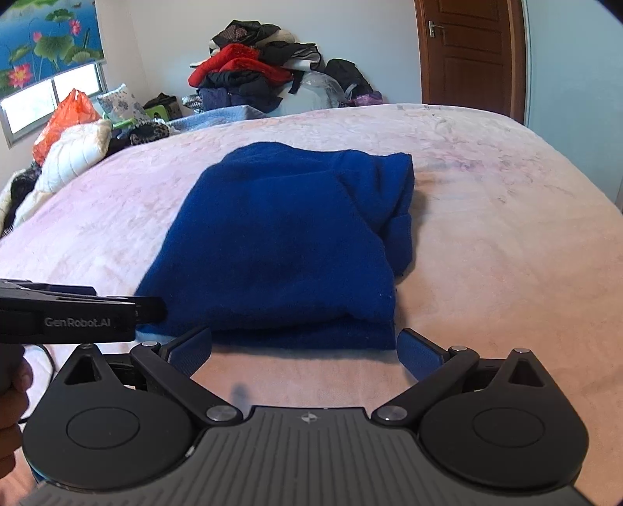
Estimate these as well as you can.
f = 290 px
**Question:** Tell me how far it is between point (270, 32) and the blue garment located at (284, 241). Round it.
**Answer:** 2.2 m

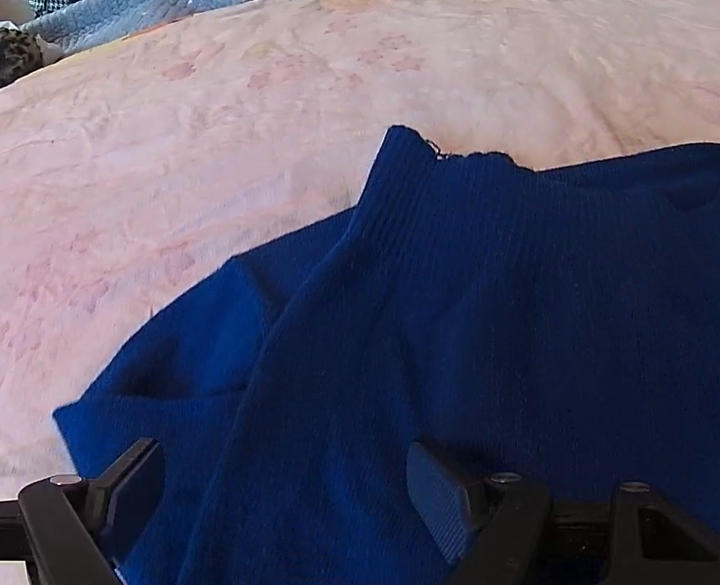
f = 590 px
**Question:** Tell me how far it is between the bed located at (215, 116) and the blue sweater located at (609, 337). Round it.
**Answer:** 0.3 m

